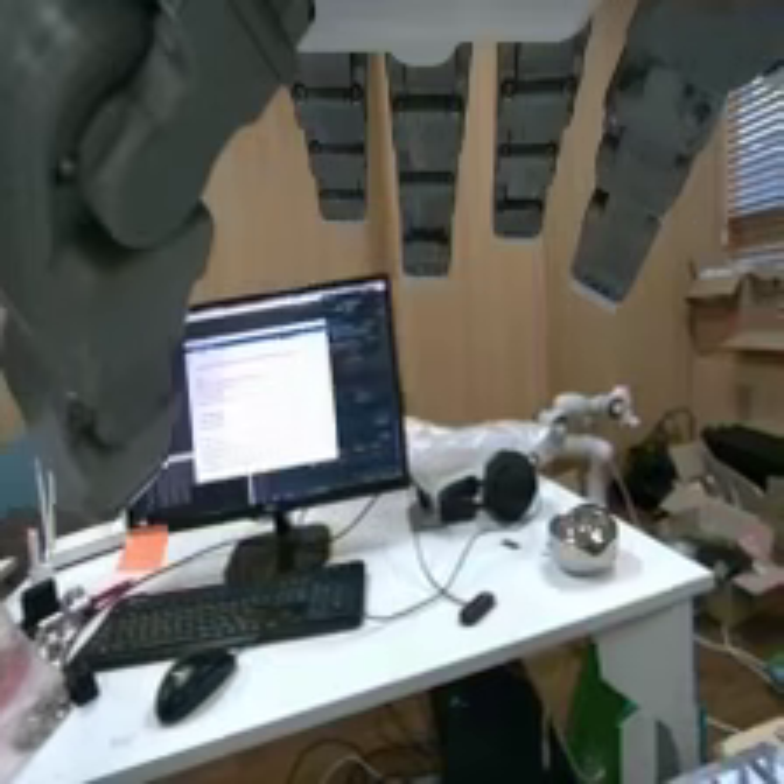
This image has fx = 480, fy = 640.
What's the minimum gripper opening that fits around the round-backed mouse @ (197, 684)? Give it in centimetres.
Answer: 6.0
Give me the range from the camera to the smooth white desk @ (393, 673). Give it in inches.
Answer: 24.5
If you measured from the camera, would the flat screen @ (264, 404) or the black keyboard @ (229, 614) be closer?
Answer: black keyboard
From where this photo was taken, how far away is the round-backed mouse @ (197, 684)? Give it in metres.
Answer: 0.616
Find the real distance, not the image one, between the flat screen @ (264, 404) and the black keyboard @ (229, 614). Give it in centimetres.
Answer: 30.2
